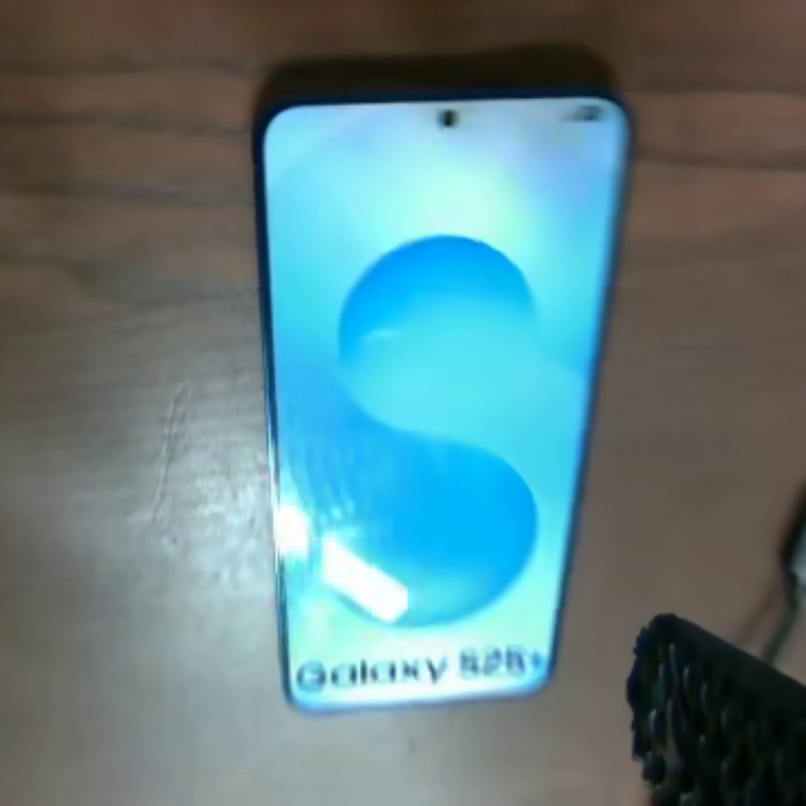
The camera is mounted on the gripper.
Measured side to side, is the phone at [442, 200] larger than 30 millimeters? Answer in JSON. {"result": true}
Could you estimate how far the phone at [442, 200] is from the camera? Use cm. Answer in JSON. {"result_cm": 14.5}
